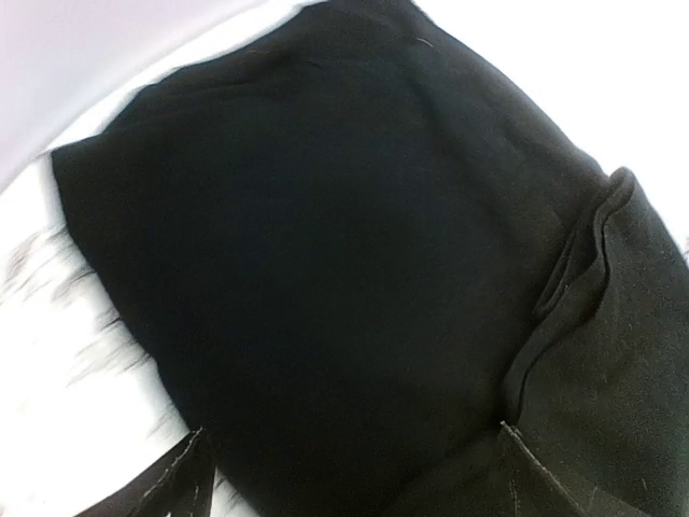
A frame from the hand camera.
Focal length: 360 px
Prompt: whats the distance to the black garment at (367,263) from the gripper fingers
Give it in mm. Leave out the unit.
Response: 93

